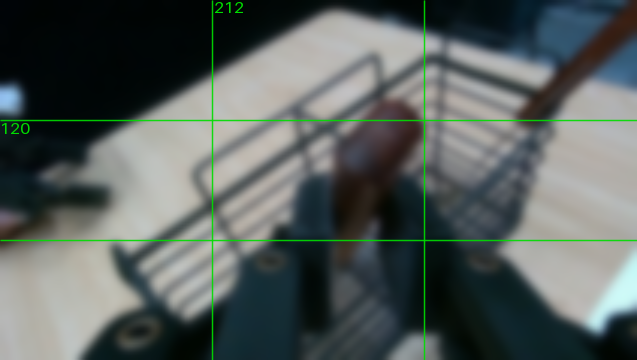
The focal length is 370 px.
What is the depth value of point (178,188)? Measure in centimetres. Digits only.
37.4
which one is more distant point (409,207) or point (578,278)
point (578,278)
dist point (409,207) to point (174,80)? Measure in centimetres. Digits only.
78.8
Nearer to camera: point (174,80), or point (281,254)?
point (281,254)
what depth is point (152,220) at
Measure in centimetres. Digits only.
34.9
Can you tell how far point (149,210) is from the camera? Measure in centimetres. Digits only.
35.8
